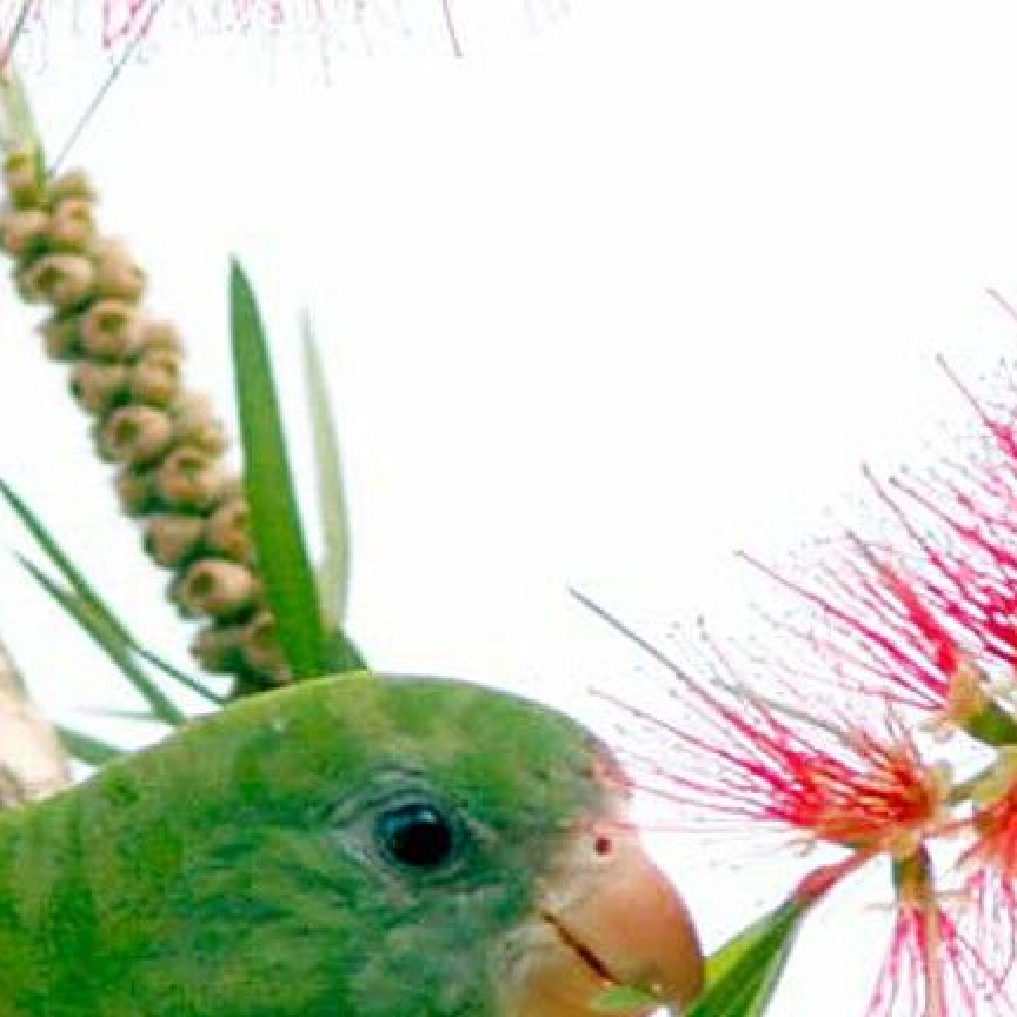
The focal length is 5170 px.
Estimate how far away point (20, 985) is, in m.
0.42
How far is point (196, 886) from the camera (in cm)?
42.2
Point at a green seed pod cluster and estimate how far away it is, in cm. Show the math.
Position in the image: (142, 413)
Endpoints: (20, 149), (269, 686)
Apparent size = √((269 - 20)² + (686 - 149)²) = 592 px
Actual size ≈ 5.0 cm
Distance from the camera = focal length · actual size / apparent size = 5170 · 5.0 / 592 = 43.7 cm
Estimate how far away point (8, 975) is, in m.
0.42
